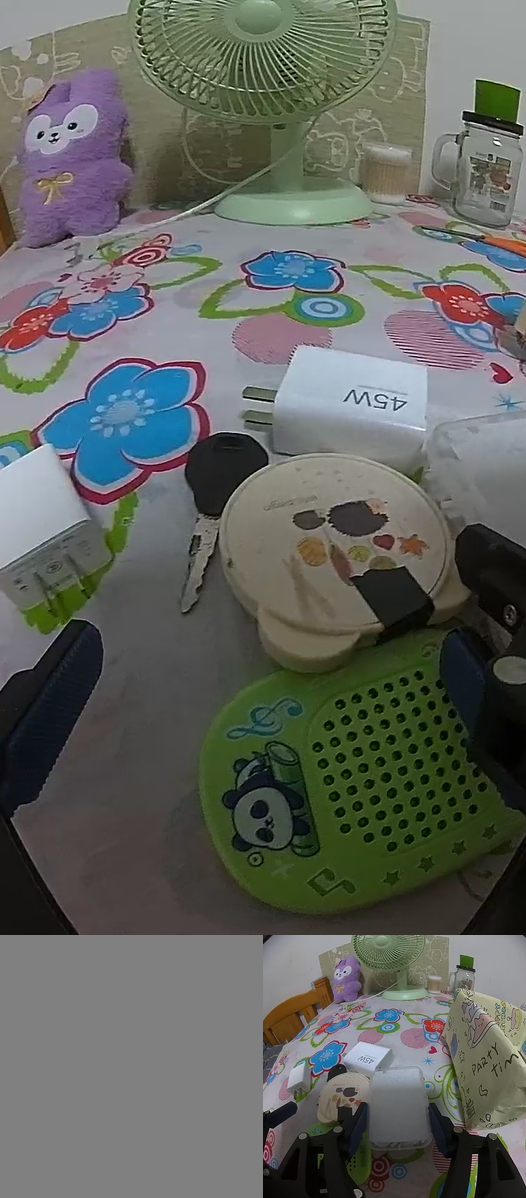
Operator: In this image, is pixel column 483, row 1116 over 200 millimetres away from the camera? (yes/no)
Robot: no
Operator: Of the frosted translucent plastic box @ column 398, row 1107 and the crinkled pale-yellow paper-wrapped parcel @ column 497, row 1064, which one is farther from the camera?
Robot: the frosted translucent plastic box
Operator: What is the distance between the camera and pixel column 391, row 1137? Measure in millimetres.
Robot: 89 millimetres
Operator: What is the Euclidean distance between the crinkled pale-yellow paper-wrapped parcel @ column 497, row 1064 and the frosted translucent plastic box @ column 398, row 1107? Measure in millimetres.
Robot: 87 millimetres
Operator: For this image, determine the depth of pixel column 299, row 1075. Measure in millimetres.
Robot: 156 millimetres
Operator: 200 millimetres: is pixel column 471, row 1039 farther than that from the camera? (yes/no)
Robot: no
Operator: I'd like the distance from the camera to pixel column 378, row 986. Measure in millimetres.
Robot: 488 millimetres
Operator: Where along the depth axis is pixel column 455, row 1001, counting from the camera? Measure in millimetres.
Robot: 132 millimetres
